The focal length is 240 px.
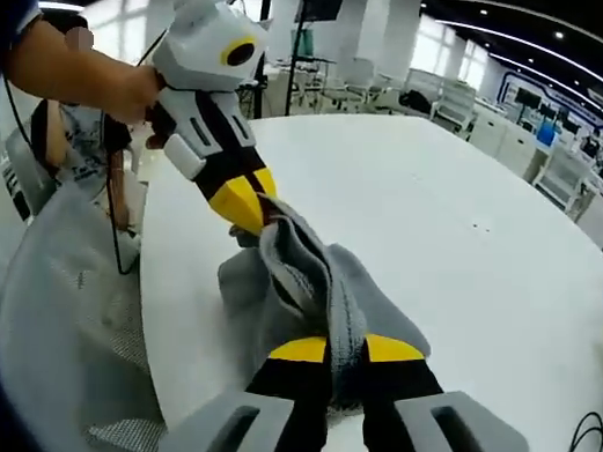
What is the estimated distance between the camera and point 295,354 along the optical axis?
88 mm

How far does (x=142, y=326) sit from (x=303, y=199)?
1.094ft

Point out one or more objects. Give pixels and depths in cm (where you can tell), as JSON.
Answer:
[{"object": "grey chair", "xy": [66, 316]}, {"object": "towel", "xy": [315, 287], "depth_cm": 12.8}]

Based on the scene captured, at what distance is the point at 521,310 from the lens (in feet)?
0.835

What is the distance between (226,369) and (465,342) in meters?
0.285

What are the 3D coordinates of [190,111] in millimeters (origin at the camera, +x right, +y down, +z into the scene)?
(-82, -80, 149)

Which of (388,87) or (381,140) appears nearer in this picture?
(381,140)

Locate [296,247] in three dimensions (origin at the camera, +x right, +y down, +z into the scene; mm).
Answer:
(-3, 13, 142)

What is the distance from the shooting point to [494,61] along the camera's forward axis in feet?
13.677

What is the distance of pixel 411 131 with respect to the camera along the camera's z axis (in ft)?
2.749

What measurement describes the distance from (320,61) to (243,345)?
2.015 metres

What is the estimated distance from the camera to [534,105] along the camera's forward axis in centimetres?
295.3

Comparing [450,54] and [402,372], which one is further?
[450,54]

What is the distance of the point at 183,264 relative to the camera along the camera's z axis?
0.314m

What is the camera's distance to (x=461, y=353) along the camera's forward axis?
22.2cm

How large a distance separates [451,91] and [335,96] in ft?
4.829

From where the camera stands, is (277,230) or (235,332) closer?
(277,230)

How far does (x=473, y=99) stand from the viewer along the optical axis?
1.975 metres
